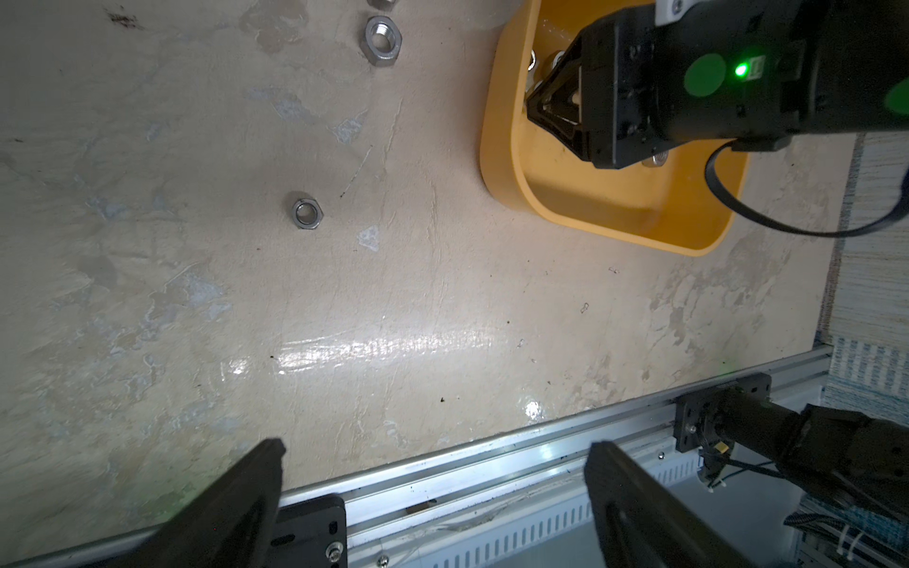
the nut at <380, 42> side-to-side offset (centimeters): 4 to the left
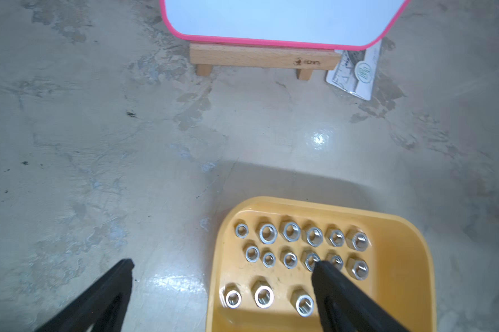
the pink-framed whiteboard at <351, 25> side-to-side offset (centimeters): 14 to the right
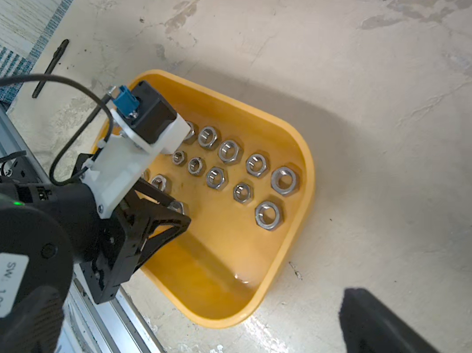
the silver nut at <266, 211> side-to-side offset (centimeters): 6 to the right
